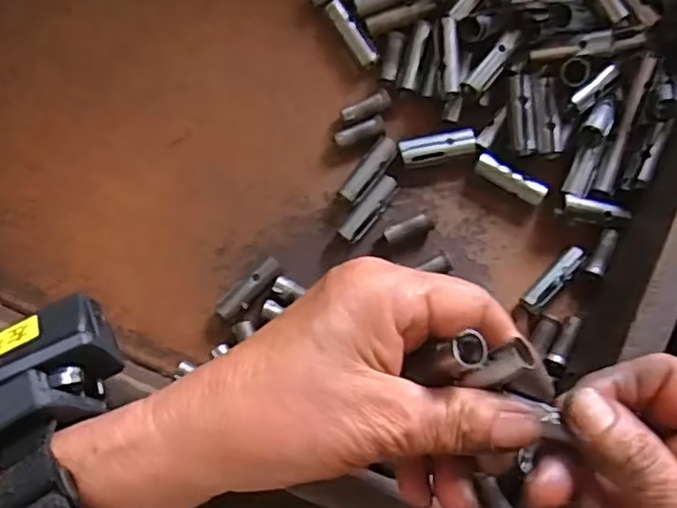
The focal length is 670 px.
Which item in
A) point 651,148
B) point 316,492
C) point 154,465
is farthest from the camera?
point 651,148

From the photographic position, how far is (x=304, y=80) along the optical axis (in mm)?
350

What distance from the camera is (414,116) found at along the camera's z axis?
1.124ft

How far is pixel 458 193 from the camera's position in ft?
1.128

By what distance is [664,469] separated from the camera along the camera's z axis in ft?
0.694

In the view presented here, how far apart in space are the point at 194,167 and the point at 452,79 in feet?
0.439

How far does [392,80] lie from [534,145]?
77 mm

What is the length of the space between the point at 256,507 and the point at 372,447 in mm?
143

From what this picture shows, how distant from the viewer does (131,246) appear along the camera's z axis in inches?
13.16

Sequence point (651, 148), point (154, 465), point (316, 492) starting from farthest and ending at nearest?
point (651, 148), point (316, 492), point (154, 465)

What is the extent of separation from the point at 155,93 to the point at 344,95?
96 millimetres

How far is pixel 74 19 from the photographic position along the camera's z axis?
0.348 meters

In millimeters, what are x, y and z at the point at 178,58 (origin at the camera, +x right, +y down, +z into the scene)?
(-81, -99, 348)

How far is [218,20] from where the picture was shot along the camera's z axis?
35.3 centimetres

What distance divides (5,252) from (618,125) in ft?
1.011

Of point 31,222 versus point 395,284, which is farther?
point 31,222

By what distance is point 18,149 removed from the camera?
1.113ft

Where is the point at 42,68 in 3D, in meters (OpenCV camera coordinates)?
(-0.150, -0.093, 0.344)

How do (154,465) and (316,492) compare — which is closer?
(154,465)

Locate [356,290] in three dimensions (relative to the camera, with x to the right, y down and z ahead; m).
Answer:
(0.006, 0.012, 0.215)

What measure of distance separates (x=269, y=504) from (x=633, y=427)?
18.1cm

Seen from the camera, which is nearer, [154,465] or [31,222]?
[154,465]

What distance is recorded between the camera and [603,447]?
0.720 ft
